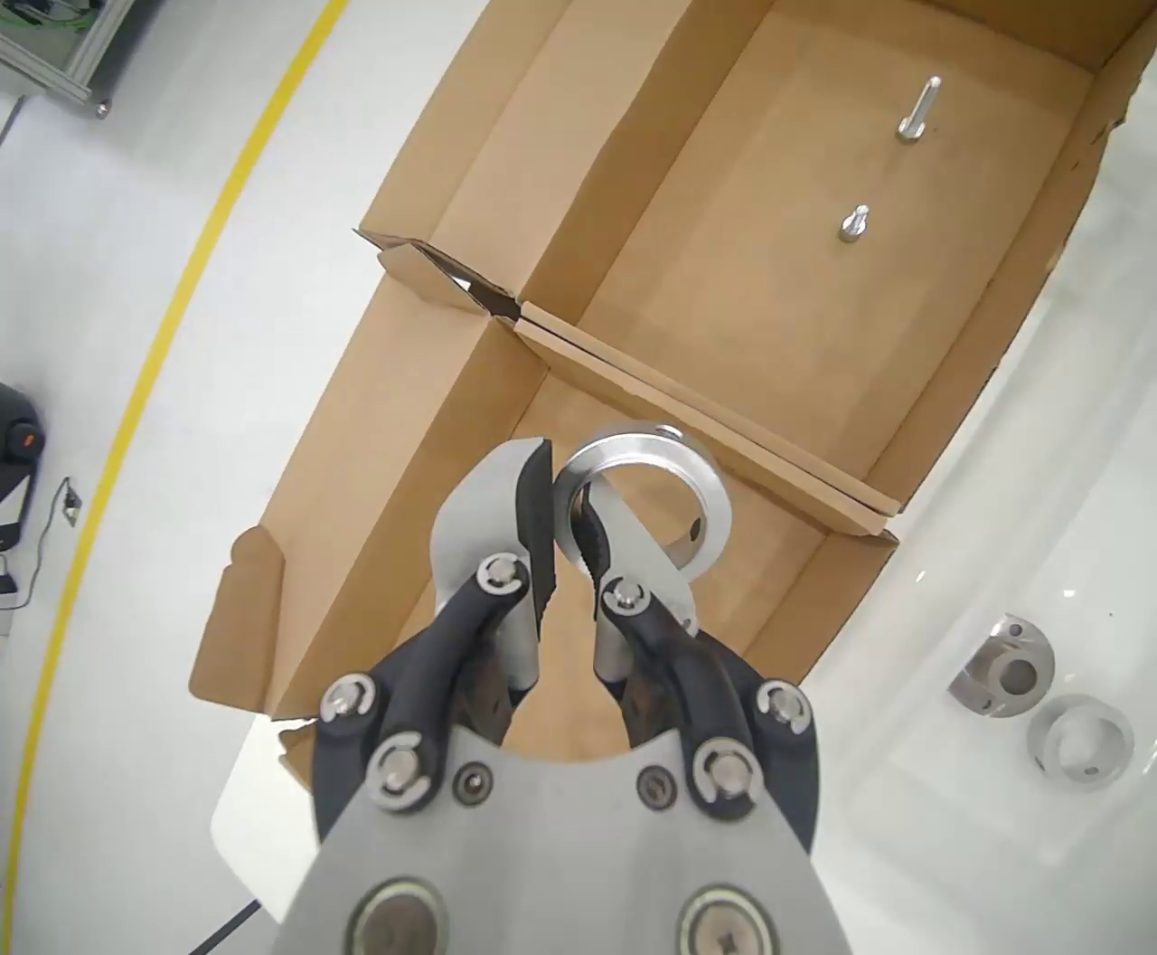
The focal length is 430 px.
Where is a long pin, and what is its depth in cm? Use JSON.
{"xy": [917, 110], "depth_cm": 22.1}
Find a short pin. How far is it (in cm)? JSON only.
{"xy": [851, 223], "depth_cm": 23.8}
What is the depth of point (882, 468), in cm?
22.5
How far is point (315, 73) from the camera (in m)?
1.26
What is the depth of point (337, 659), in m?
0.29
